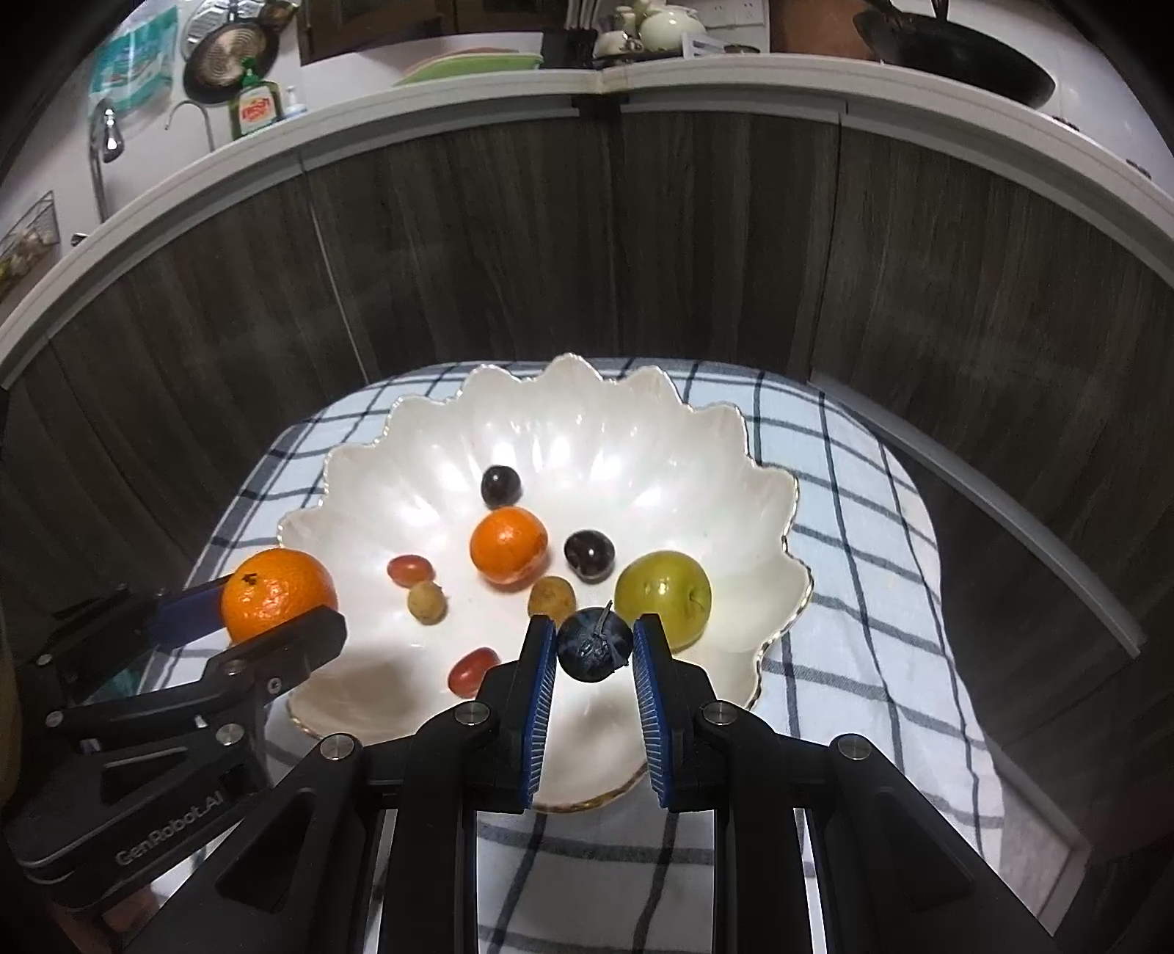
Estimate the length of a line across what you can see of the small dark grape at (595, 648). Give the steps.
True size ≈ 2.0 cm
Opposite edges: (572, 614), (613, 673)
Apparent size = √((613 − 572)² + (673 − 614)²) = 72 px
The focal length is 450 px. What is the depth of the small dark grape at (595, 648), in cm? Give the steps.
Depth = focal length × true size ÷ apparent size = 450 × 2.0 ÷ 72 = 12.5 cm
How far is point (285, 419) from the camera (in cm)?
50.6
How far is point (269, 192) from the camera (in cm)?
32.2
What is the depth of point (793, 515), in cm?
20.9
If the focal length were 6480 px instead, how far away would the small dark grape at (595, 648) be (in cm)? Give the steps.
Depth = focal length × true size ÷ apparent size = 6480 × 2.0 ÷ 72 = 180.0 cm
